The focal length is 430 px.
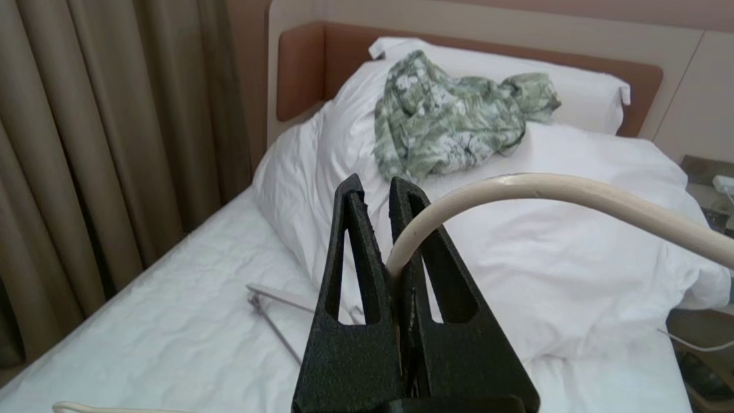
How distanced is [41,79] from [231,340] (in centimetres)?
105.6

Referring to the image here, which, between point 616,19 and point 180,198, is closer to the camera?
point 616,19

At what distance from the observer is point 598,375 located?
35.23 inches

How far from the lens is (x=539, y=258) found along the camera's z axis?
2.785 feet

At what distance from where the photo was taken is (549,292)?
843 mm

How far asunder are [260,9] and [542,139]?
1343 millimetres

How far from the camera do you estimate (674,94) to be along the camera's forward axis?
1.41 metres

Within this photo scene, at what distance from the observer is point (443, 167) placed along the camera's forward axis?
2.793 feet

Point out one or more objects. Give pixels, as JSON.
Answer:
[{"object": "hanger", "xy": [574, 195]}]

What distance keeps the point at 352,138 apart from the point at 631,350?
77.1 cm

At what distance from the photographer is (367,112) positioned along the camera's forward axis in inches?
37.85

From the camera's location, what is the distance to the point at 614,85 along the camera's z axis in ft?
4.28

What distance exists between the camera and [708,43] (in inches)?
52.65

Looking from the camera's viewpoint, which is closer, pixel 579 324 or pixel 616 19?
pixel 579 324

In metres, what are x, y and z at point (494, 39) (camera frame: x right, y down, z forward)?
(0.443, -0.581, 1.515)

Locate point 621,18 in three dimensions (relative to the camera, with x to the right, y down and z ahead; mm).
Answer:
(804, -595, 1386)

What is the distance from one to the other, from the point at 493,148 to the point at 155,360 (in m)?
0.79

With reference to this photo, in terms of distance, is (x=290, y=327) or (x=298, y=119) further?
(x=298, y=119)
